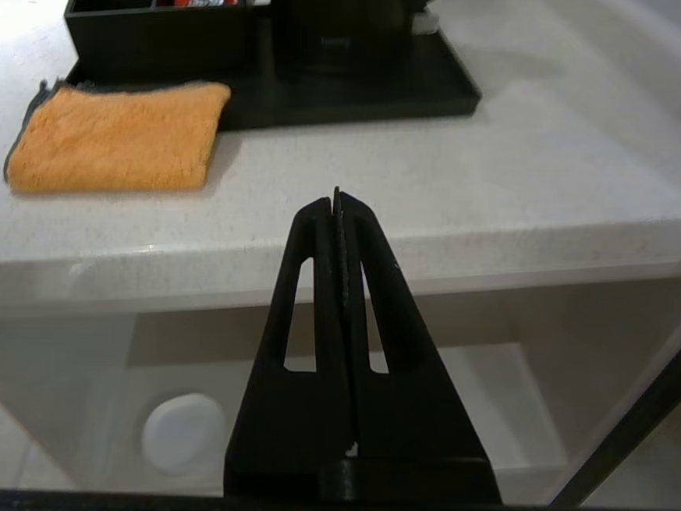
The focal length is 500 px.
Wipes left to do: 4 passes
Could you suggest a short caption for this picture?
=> Black gripper facing a pale counter
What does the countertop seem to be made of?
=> Pale speckled stone or quartz
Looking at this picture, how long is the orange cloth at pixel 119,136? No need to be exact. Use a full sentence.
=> The object referred to as the orange cloth at pixel 119,136 is roughly 15 cm long.
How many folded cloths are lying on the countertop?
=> There is one folded cloth on the countertop.
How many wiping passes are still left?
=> 4 passes
